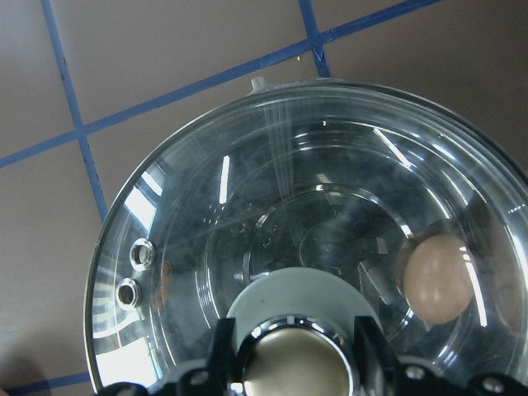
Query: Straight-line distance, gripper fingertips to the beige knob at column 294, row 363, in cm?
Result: I estimate 2.1 centimetres.
